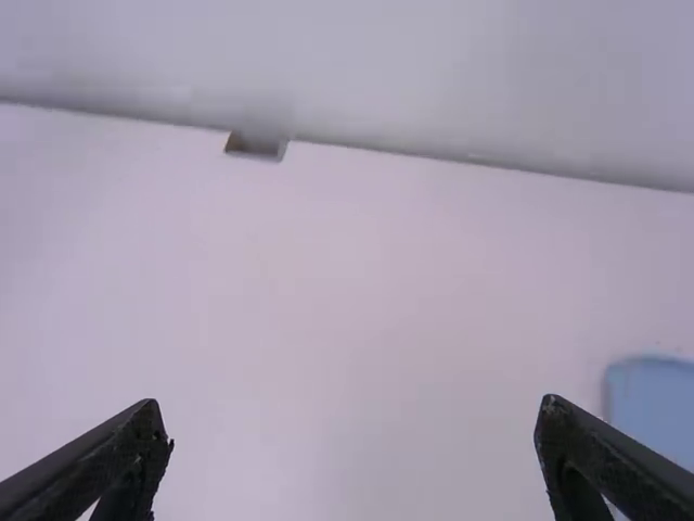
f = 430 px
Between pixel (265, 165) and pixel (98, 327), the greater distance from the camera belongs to pixel (265, 165).
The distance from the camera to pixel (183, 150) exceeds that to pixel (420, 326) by 86 millimetres.
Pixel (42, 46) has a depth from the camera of 430 millimetres.
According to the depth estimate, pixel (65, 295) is 388 millimetres from the camera.
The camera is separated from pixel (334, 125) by 452 millimetres.
